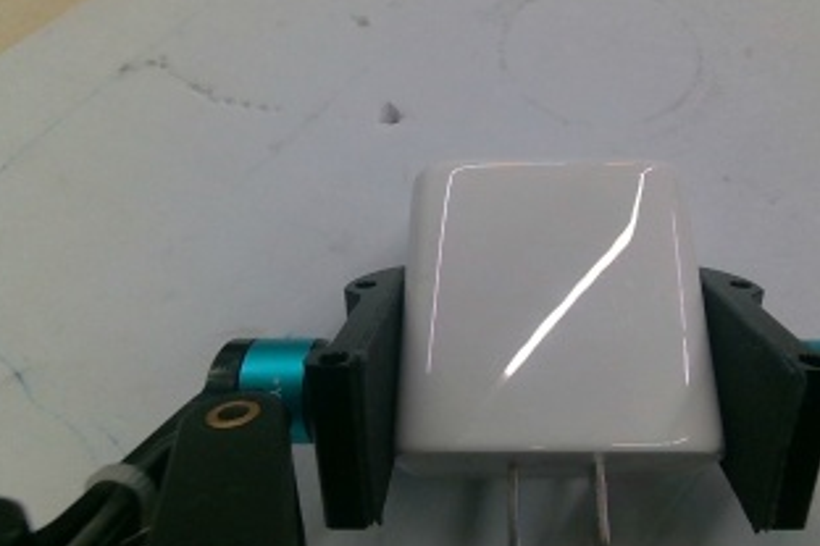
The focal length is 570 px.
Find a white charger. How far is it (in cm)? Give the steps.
Pixel: (555, 366)
Opposite edges: (403, 370), (710, 370)
Apparent size = 710 - 403 = 307 px
Real size ≈ 4.4 cm
Depth = focal length × real size / apparent size = 570 × 4.4 / 307 = 8.2 cm
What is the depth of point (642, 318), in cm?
8.3
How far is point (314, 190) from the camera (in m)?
0.126
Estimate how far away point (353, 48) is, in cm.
14.4
